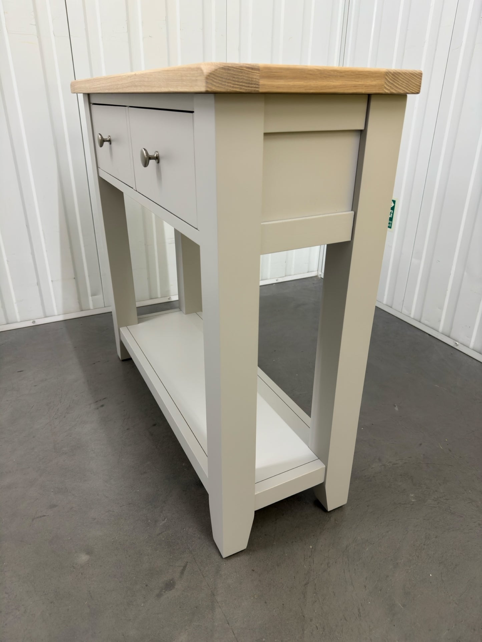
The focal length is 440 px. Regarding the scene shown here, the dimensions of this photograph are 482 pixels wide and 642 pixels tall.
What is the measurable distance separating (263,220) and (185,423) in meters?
0.66

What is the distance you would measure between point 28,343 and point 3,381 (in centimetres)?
31

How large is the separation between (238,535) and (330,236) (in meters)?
0.69

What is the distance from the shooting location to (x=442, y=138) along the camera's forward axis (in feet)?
5.97

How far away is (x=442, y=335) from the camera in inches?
77.0

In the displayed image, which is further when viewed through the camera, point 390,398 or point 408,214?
point 408,214

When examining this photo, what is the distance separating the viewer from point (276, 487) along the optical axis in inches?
39.0

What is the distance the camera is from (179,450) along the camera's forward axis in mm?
1326

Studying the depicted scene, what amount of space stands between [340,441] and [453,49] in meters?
1.61

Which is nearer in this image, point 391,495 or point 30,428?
point 391,495

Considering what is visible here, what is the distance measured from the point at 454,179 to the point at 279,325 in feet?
3.14

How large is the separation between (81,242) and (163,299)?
1.65 ft

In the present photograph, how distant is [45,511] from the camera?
1.12 meters

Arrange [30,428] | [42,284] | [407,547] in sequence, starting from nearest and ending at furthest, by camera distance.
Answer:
[407,547], [30,428], [42,284]

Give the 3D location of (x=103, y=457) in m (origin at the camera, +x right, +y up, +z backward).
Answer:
(-0.40, -0.40, -1.30)

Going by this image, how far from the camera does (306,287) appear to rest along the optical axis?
2547 millimetres

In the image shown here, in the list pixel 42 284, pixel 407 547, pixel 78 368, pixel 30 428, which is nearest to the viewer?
pixel 407 547

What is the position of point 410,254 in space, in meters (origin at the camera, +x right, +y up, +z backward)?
(0.79, 0.31, -2.05)

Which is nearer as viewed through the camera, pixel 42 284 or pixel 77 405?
pixel 77 405

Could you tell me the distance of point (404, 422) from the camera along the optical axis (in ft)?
4.75

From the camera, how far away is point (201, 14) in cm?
192

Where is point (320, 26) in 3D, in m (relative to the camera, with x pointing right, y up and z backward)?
(0.40, 1.48, -2.21)

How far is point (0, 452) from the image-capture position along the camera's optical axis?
4.30 ft
